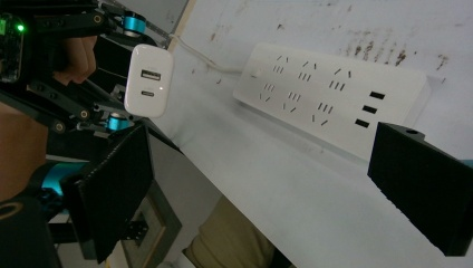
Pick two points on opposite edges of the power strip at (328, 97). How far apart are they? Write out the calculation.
Actual size ≈ 8.5 cm
Edge pixels: (311, 134), (347, 59)
Size in the image = √((347 - 311)² + (134 - 59)²) = 83 px
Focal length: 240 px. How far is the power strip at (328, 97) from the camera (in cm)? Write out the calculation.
Depth = focal length · actual size / size in the image = 240 · 8.5 / 83 = 24.6 cm
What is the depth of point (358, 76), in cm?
23.3
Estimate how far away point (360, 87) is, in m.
0.229
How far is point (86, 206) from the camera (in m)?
0.061
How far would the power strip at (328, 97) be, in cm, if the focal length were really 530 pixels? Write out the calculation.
Depth = focal length · actual size / size in the image = 530 · 8.5 / 83 = 54.3 cm
